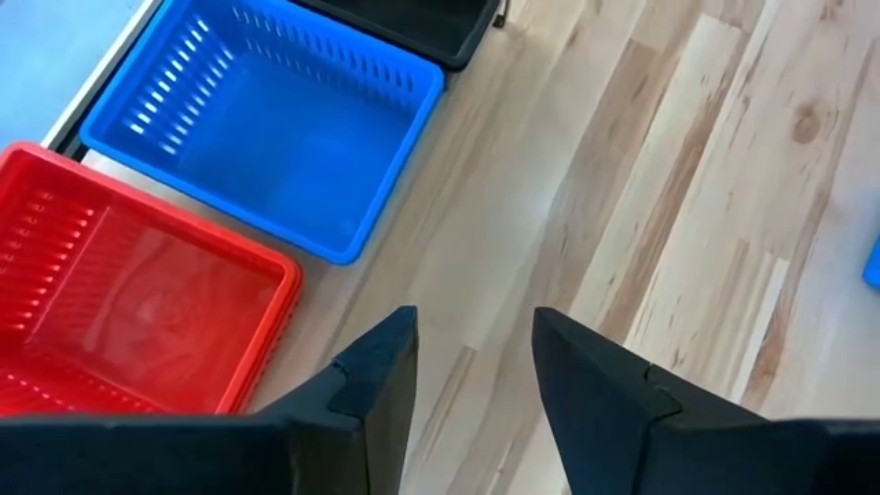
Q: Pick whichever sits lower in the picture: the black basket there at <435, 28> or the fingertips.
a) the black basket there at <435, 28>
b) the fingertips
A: b
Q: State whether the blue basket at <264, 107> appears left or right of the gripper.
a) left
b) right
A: a
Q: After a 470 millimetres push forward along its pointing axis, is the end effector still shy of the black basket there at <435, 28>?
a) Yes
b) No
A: b
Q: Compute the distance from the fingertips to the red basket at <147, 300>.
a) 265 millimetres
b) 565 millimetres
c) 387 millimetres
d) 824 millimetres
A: a
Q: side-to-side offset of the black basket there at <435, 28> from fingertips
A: left: 17 millimetres
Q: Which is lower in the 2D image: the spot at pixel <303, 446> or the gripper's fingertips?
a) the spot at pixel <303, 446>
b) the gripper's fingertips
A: a
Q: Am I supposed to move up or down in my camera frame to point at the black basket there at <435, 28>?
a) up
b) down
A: a
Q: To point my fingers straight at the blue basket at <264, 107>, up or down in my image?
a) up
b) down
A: a
